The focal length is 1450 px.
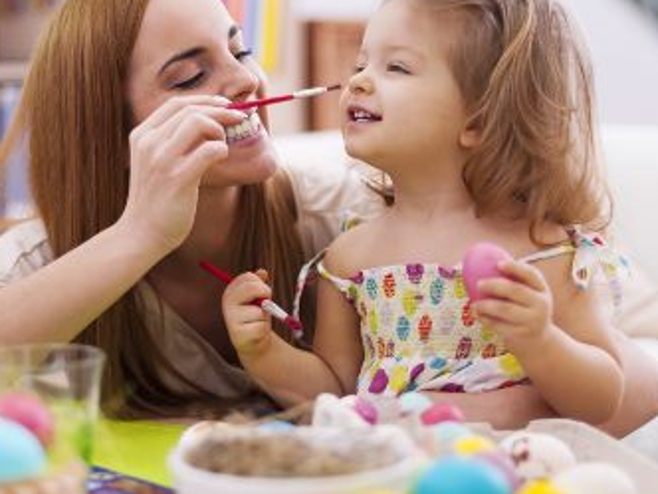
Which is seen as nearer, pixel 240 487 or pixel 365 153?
pixel 240 487

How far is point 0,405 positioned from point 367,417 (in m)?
0.29

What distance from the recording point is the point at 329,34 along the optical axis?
4.32 m

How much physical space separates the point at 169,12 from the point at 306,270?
36cm

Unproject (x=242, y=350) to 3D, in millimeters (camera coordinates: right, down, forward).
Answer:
(-93, 111, 1562)

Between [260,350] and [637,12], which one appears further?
[260,350]

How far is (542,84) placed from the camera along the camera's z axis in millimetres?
1590

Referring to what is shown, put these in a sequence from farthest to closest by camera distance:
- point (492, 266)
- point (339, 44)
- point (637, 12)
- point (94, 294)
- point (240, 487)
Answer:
point (339, 44), point (94, 294), point (492, 266), point (240, 487), point (637, 12)

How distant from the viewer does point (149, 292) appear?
1.80m

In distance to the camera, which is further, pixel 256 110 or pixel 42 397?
pixel 256 110

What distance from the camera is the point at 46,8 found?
356 centimetres

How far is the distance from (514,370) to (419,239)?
0.19 metres

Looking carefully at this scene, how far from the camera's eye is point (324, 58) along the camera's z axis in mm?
4352

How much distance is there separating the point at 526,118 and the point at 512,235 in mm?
129

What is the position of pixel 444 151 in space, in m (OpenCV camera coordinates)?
(0.13, -0.11, 1.61)

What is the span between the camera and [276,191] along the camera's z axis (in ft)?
6.18

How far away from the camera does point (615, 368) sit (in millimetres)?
1457

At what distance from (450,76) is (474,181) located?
0.39 feet

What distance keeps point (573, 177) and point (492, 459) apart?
697 mm

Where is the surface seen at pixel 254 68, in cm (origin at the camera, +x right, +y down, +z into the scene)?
(-9, -22, 181)

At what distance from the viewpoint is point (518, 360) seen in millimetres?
1441

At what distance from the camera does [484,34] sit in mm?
1585

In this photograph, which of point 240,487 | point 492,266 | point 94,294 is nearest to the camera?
point 240,487
